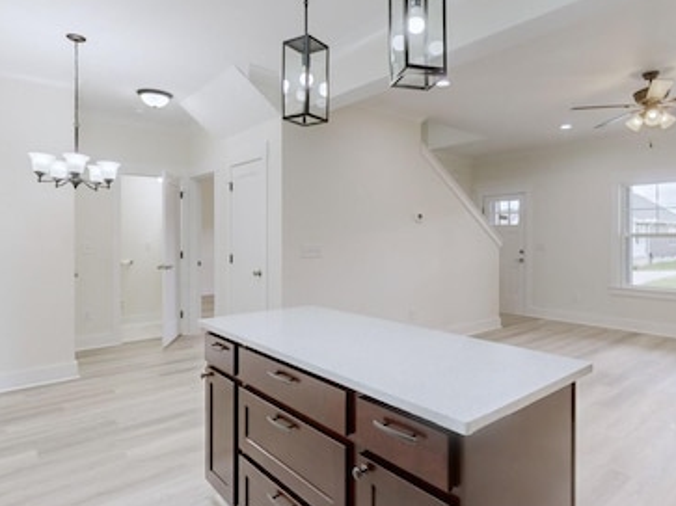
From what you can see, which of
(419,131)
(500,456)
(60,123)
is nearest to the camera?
(500,456)

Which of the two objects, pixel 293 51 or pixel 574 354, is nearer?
pixel 293 51

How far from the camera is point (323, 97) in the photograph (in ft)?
6.79

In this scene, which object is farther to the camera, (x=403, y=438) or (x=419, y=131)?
(x=419, y=131)

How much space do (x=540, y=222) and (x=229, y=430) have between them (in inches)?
248

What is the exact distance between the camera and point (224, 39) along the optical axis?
323 centimetres

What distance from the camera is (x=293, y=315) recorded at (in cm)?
245

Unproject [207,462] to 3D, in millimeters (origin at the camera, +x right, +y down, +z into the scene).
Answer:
(-634, 1034, 2327)

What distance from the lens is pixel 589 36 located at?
2.94 m

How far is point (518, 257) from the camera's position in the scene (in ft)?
24.0

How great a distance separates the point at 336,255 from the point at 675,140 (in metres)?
4.71

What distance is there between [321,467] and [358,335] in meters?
0.55

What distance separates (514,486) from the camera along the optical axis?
4.17ft

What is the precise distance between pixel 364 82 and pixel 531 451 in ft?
8.85

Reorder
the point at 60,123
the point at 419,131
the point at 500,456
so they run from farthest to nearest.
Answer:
the point at 419,131, the point at 60,123, the point at 500,456

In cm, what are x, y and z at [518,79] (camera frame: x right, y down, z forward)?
(161, -154, 380)

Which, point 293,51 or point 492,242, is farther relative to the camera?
point 492,242

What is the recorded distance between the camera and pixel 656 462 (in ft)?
8.33

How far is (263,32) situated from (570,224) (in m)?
5.48

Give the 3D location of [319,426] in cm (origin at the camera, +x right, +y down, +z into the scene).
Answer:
(-6, 60, 158)

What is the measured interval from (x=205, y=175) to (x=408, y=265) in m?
2.70

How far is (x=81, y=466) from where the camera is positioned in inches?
109

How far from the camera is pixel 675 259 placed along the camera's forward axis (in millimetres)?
5679
